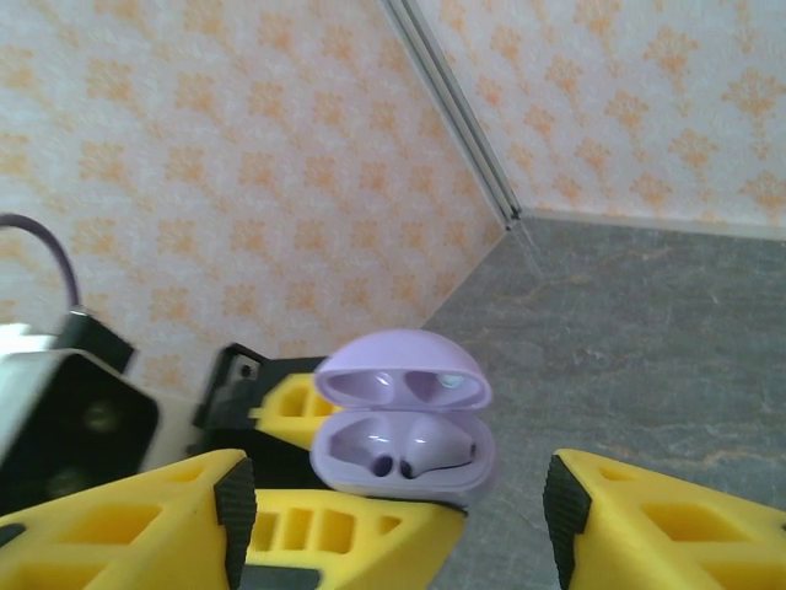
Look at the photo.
1. Is it true that advancing the gripper 2 inches would make its fingertips overshoot the earbud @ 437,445? Return a boolean.
true
2. Would the lilac case @ 408,439 be too far away for the gripper fingertips to reach if they can move at most 0.6 inches in a straight line? Return a boolean.
true
